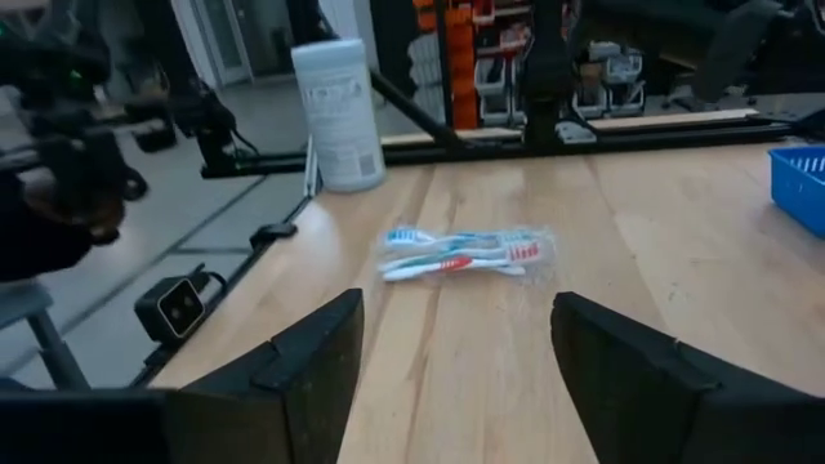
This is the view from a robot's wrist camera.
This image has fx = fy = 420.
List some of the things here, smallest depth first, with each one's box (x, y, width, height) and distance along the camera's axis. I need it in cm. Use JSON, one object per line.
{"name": "black camera", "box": [135, 277, 71, 68], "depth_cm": 36.7}
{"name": "toothbrush pack", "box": [378, 227, 178, 54], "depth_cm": 43.4}
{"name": "white plastic canister", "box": [291, 39, 94, 153], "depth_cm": 55.9}
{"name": "gray stool", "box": [0, 281, 90, 108], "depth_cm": 63.0}

